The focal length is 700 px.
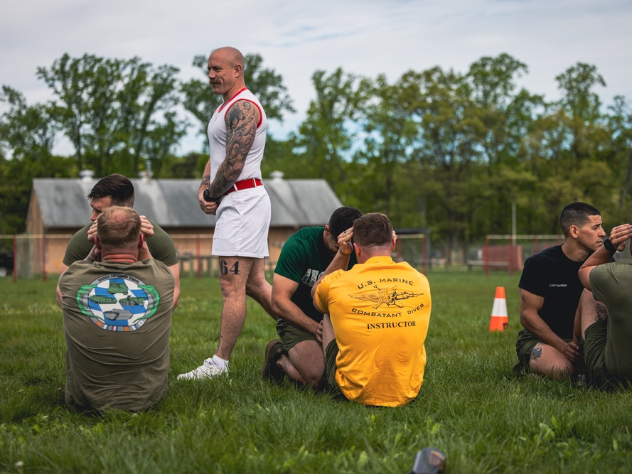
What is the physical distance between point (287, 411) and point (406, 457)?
35.6 inches

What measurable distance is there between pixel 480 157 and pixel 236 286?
5332 cm

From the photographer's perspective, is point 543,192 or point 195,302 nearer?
point 195,302

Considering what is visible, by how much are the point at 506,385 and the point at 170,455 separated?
2611 mm

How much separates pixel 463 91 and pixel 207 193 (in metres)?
52.6

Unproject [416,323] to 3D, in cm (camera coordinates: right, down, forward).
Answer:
(61, 53, 424)

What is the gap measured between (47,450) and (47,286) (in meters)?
18.3

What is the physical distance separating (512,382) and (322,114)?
51.2 m

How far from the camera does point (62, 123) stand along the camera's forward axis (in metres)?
48.8

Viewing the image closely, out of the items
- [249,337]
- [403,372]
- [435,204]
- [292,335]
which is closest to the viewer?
[403,372]

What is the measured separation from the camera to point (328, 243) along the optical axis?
201 inches

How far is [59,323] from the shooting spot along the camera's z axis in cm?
911

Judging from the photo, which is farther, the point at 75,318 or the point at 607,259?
the point at 607,259

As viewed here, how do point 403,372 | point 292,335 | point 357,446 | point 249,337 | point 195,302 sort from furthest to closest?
point 195,302, point 249,337, point 292,335, point 403,372, point 357,446

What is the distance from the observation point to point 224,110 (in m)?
5.79

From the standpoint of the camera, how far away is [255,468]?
305cm

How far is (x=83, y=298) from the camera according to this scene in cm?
392

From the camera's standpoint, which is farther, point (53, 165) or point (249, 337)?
point (53, 165)

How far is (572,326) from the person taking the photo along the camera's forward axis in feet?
17.9

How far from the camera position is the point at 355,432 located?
11.7 ft

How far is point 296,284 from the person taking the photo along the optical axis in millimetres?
5191

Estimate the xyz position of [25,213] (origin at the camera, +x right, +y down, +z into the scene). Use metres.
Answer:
(-24.03, -1.94, 58.26)

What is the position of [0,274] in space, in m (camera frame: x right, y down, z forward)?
(-15.92, 1.90, 35.58)
